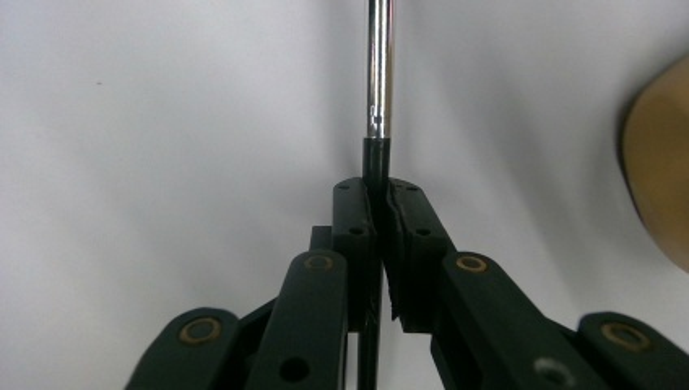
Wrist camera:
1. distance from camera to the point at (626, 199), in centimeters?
12.0 cm
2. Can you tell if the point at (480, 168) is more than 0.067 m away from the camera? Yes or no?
yes
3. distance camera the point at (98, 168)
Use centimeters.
11.7 cm
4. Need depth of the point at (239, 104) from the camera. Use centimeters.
11.2 cm
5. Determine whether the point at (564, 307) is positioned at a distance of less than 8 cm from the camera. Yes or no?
no
